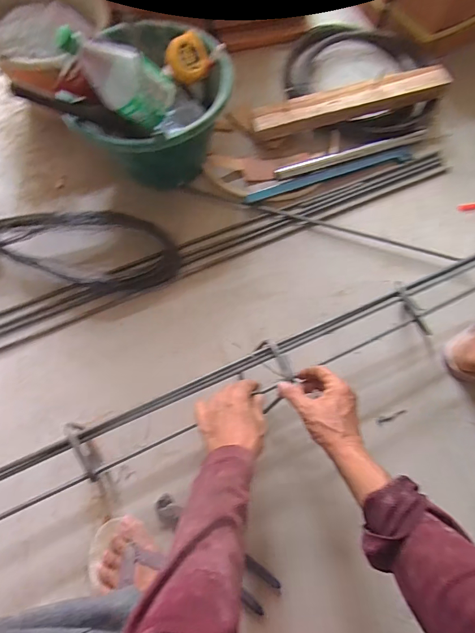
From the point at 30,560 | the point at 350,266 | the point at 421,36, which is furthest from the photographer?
the point at 421,36

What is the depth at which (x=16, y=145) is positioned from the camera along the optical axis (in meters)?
0.78

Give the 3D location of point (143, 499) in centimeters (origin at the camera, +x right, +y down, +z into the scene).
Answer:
(-14.8, 29.0, 58.9)

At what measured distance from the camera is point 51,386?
0.64 m

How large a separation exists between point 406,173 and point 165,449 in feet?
2.37

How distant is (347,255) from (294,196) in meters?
0.16

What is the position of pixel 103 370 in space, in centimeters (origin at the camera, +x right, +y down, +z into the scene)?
(-23.5, 9.5, 65.1)

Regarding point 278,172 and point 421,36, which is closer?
point 278,172

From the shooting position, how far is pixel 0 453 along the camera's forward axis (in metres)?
0.61

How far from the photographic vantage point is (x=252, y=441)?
0.43m

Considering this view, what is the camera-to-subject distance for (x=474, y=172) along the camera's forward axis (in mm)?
802

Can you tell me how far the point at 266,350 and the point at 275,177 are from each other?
383 millimetres

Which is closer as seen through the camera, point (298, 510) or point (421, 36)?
point (298, 510)

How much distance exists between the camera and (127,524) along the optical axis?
0.56 meters

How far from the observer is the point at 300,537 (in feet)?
1.92

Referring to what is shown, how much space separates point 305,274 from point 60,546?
1.997 feet

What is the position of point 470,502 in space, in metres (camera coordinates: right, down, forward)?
(0.372, 0.297, 0.595)

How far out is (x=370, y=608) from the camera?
552 millimetres

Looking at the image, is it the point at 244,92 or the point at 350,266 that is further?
the point at 244,92

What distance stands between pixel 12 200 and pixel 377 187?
2.435 ft

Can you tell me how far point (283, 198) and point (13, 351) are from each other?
1.915 ft

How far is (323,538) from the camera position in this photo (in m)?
0.58

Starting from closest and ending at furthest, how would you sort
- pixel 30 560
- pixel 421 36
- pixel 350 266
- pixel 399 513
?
pixel 399 513
pixel 30 560
pixel 350 266
pixel 421 36
